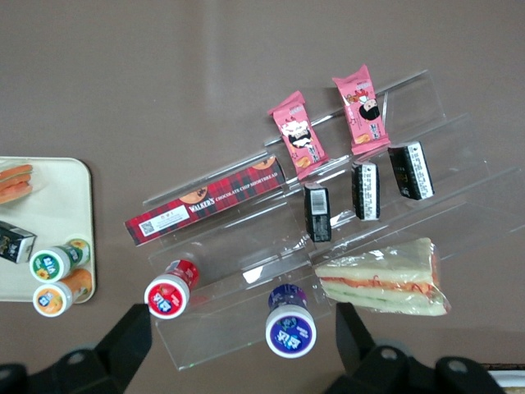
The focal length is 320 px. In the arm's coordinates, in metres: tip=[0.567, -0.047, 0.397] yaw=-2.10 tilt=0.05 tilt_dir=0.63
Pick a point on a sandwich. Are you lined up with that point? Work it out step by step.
Sandwich: at (392, 278)
Spot straight below the gripper: (271, 203)
Offset right in the picture ≈ 0.133 m
Offset up in the picture ≈ -0.055 m
Picture right, in the arm's axes = (cos(yaw), sin(yaw)) = (cos(-2.10), sin(-2.10)) = (-0.505, -0.863)
Picture up, in the arm's axes = (-sin(yaw), cos(yaw)) = (0.863, -0.505)
Move = offset right × picture right + offset up × picture up = 0.133 × (-0.505, -0.863) + (-0.055) × (0.863, -0.505) = (-0.115, -0.087) m
Target = tip + move = (0.567, -0.047) + (-0.115, -0.087) = (0.452, -0.134) m
Distance to move = √((-0.115)² + (-0.087)²) = 0.144 m
Lined up (within 0.02 m)? 0.144 ≥ 0.02, so no
